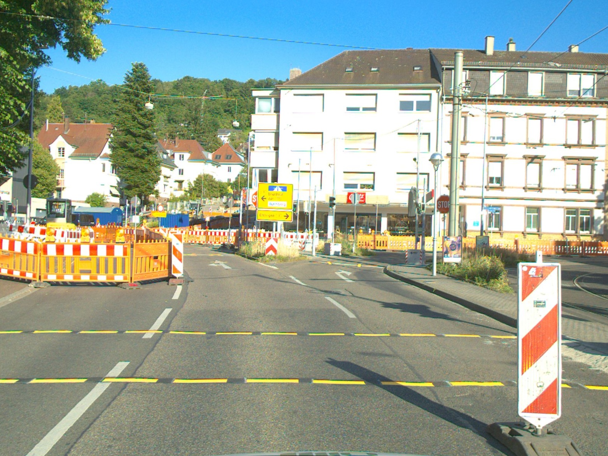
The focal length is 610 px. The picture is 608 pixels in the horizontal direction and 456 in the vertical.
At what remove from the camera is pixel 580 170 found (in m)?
48.0

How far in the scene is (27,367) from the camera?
260 inches

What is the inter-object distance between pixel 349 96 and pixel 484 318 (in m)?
39.9

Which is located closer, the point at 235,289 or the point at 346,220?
the point at 235,289

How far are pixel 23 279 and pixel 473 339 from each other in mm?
11929

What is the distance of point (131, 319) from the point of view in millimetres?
9927

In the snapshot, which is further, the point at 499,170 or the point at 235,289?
the point at 499,170

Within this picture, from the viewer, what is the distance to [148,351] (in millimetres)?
7352

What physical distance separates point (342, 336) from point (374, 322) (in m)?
1.56

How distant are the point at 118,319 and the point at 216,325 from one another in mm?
1731

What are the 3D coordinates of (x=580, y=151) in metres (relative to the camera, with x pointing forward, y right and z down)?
(47.91, 21.51, -5.71)

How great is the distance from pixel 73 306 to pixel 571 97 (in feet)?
149

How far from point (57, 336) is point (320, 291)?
7.49 meters

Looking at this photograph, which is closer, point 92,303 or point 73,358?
point 73,358

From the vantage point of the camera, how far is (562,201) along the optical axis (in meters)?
47.8

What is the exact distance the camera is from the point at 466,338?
8.85 metres

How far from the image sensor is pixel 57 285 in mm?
15278

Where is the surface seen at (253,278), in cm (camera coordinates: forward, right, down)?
(1838, -152, 144)

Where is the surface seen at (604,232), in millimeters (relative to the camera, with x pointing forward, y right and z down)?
(47829, 23240, 329)

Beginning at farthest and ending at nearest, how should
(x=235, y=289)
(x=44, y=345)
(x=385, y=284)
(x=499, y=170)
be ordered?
(x=499, y=170) > (x=385, y=284) > (x=235, y=289) > (x=44, y=345)

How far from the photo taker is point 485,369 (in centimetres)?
688

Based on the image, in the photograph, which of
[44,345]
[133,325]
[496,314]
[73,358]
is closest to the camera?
[73,358]

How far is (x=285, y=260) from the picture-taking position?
86.9ft
